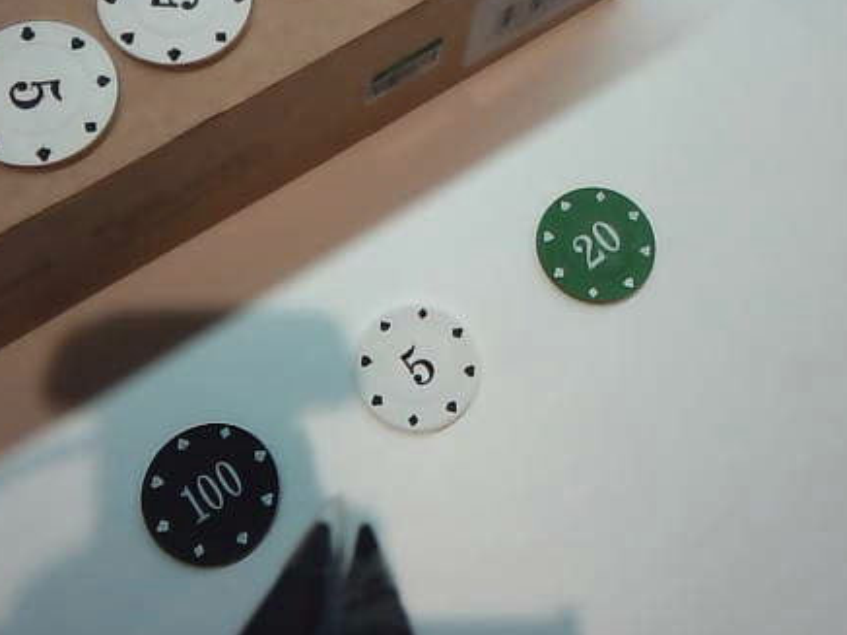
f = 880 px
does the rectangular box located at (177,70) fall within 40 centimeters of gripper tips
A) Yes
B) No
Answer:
A)
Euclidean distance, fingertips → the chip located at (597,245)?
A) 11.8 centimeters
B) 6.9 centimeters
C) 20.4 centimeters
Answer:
C)
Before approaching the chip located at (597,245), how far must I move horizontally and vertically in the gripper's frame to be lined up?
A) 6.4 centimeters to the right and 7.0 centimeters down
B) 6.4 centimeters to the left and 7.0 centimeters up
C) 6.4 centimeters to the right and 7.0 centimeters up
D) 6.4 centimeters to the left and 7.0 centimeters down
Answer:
A)
